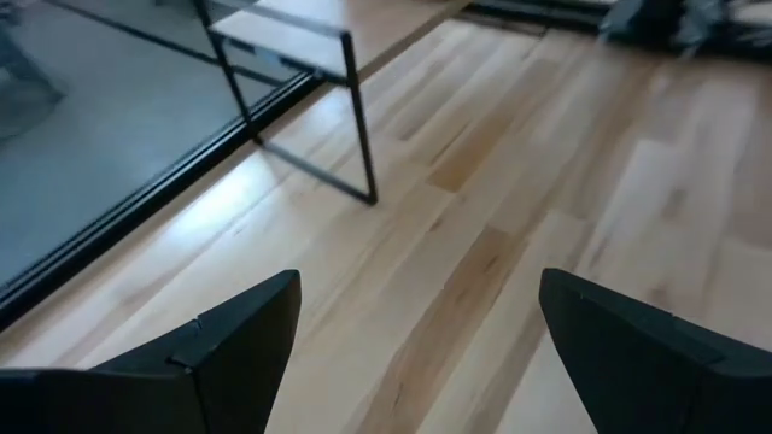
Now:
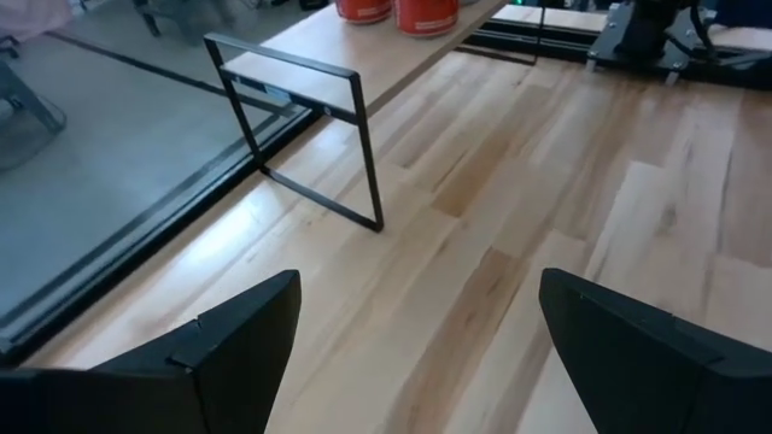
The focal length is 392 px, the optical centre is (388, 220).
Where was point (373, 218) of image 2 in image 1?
[366, 191]
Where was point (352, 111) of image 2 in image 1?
[343, 74]
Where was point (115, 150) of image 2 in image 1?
[115, 121]
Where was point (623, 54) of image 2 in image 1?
[637, 28]
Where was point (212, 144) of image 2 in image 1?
[214, 117]
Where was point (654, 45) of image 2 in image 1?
[670, 18]
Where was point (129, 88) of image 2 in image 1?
[130, 58]
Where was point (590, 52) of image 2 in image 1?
[602, 25]
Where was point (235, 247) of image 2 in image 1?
[224, 218]
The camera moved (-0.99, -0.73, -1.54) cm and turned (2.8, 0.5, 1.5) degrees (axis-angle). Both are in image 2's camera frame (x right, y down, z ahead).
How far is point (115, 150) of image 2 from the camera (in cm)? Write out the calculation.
Match in image 1: (115, 121)
Lens distortion: small
With the camera's turn undone = (115, 121) rotated by (-2.8, -0.5, -1.5) degrees = (111, 148)
Parallax in x = 111 - 115 = -4 px, too small to triangulate
Depth ≈ 220.1 cm
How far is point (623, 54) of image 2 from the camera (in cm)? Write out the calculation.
Match in image 1: (637, 28)
Lens distortion: small
With the camera's turn undone = (637, 28) rotated by (-2.8, -0.5, -1.5) degrees = (622, 46)
Parallax in y = 46 - 54 = -8 px, too small to triangulate
Depth ≈ 56.5 cm
